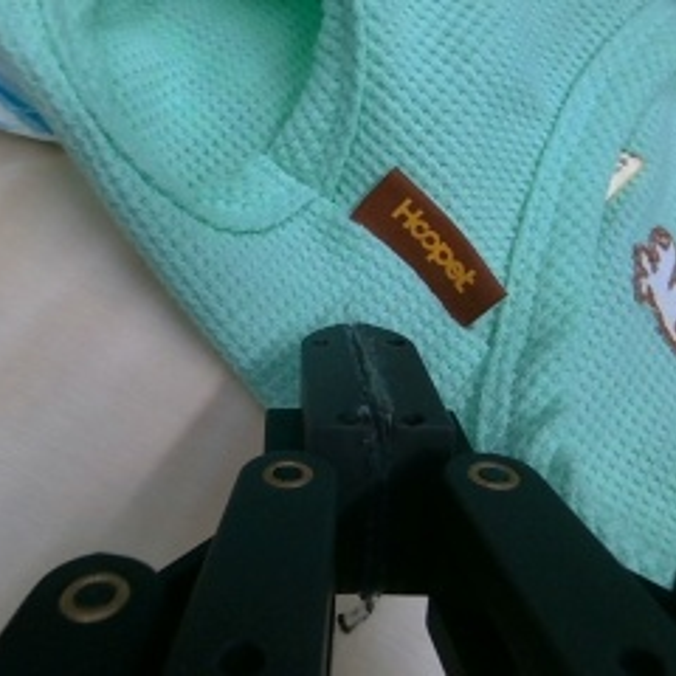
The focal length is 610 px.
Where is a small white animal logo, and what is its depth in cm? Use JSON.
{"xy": [660, 291], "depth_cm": 11.0}
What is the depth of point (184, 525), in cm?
10.6
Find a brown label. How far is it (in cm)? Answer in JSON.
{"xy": [401, 215], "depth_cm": 10.1}
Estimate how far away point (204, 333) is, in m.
0.106
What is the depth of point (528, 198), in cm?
10.8
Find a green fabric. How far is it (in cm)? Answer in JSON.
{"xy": [238, 108], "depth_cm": 10.2}
